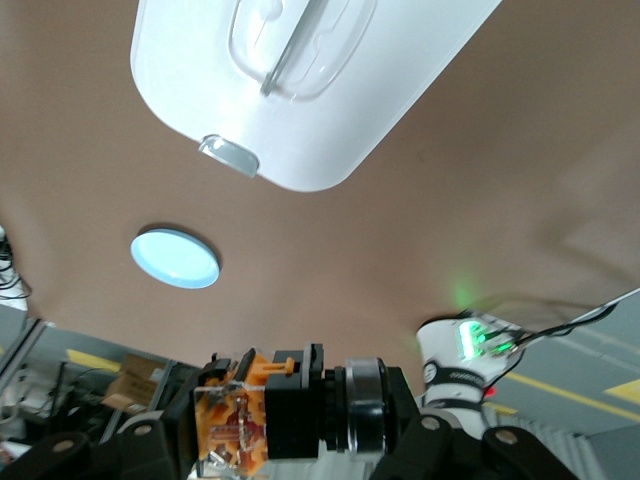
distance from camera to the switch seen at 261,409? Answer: Around 12.3 centimeters.
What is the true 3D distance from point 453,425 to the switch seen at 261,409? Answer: About 5.9 centimeters.
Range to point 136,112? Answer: That's 57.0 centimeters.
